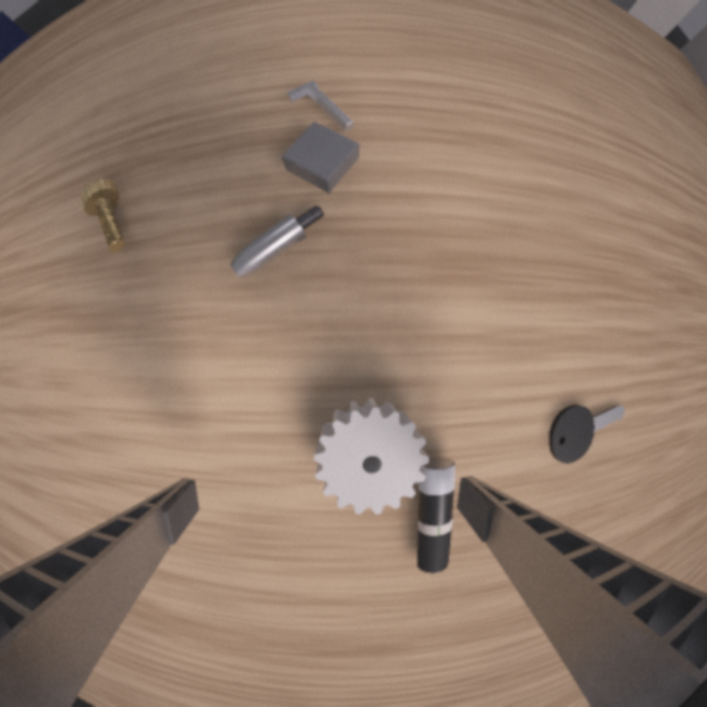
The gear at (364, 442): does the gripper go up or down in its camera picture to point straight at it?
Up
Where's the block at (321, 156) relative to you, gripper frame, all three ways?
Left 0.2 cm, up 12.5 cm and forward 1.8 cm
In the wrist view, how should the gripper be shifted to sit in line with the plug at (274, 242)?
Left 1.9 cm and up 8.9 cm
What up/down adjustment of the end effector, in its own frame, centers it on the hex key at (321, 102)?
Up 16.2 cm
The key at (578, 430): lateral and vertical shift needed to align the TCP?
Right 11.5 cm and up 1.2 cm
